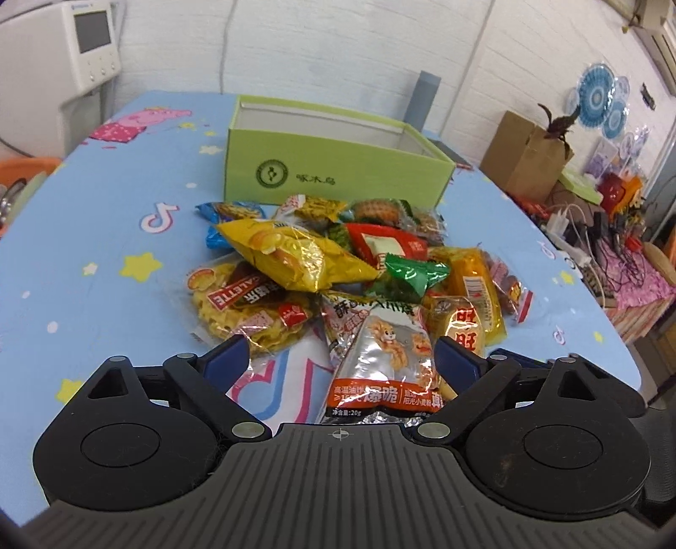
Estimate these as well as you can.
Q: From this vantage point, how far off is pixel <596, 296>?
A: 63.4 cm.
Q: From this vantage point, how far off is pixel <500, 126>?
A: 91.6 cm.
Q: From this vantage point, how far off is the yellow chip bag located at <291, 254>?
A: 21.4 cm.
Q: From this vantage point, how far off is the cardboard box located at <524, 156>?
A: 85.4 cm.
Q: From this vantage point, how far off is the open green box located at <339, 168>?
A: 34.9 cm.
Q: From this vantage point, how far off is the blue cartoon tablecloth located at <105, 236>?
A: 24.9 cm.
